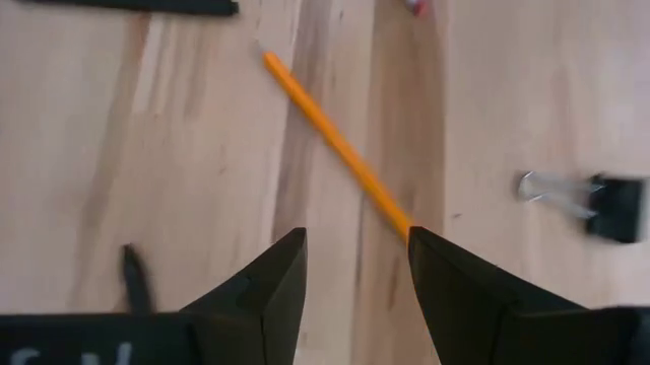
Input: To get my fingers lined up with the binder clip, which way and how far do I move sideways?
Output: 12.9 centimeters to the right
Input: Looking at the image, how far left or right of the fingertips is the orange pencil?
Output: 1.1 centimeters to the right
Input: Robot self-check: advance 8.5 centimeters in gripper direction; still short of the binder clip? Write 1 for yes and 0 for no.
Output: 0
Input: If we only count the gripper's forward direction, how far is the orange pencil from the fingertips?
Output: 6.0 centimeters
